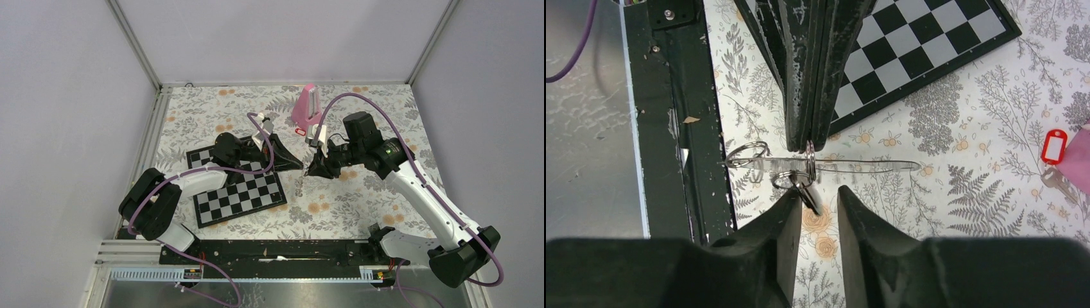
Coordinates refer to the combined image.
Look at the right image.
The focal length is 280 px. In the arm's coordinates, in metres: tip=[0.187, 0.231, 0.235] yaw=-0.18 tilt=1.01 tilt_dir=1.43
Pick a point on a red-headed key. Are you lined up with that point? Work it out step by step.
Red-headed key: pixel (1055, 146)
Spot straight below the gripper: (832, 192)
Error right in the picture ≈ 0.293 m
Error up in the picture ≈ 0.058 m
Picture right, in the arm's axes = (cos(yaw), sin(yaw)) = (cos(-0.18), sin(-0.18)) = (0.984, -0.179)
Picture up, in the arm's axes = (-sin(yaw), cos(yaw)) = (0.179, 0.984)
Move = error right × picture right + error up × picture up = 0.293 × (0.984, -0.179) + 0.058 × (0.179, 0.984) = (0.299, 0.005) m
Target = tip + move = (0.187, 0.231) + (0.299, 0.005) = (0.486, 0.236) m
Distance to move = √(0.299² + 0.005²) = 0.299 m
Lined up (within 0.02 m)? 0.299 ≥ 0.02, so no
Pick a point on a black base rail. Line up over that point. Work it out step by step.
Black base rail: pixel (684, 129)
Spot straight below the gripper: (832, 192)
Error right in the picture ≈ -0.213 m
Error up in the picture ≈ 0.090 m
Picture right, in the arm's axes = (cos(yaw), sin(yaw)) = (cos(-0.18), sin(-0.18)) = (0.984, -0.179)
Picture up, in the arm's axes = (-sin(yaw), cos(yaw)) = (0.179, 0.984)
Move = error right × picture right + error up × picture up = -0.213 × (0.984, -0.179) + 0.090 × (0.179, 0.984) = (-0.193, 0.127) m
Target = tip + move = (0.187, 0.231) + (-0.193, 0.127) = (-0.006, 0.358) m
Distance to move = √((-0.193)² + 0.127²) = 0.231 m
Lined up already (within 0.02 m)? 0.231 ≥ 0.02, so no
